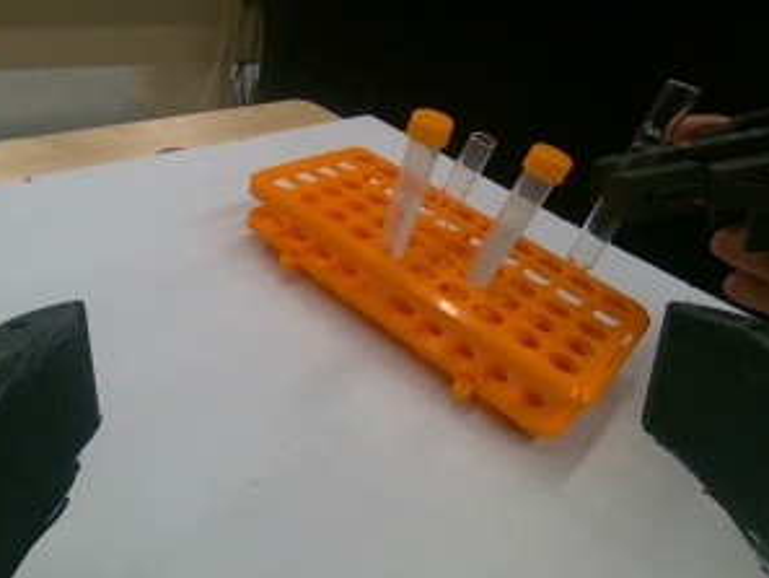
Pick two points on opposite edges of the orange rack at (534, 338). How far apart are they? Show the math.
Physical size ~ 23.7 cm
Edges: (252, 182), (606, 382)
Size in pixels = sqrt((606 - 252)**2 + (382 - 182)**2) = 407 px
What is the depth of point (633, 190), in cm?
26.5
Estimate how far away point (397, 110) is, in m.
1.371
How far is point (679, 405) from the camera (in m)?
0.086
